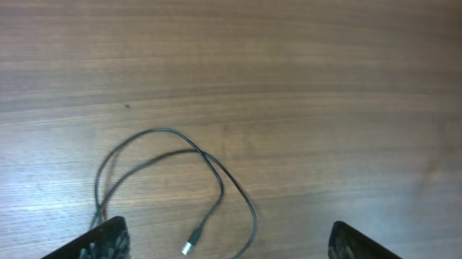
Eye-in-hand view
jaws-to-metal connector translation:
left 5.1 centimeters; down 16.8 centimeters; forward 13.9 centimeters
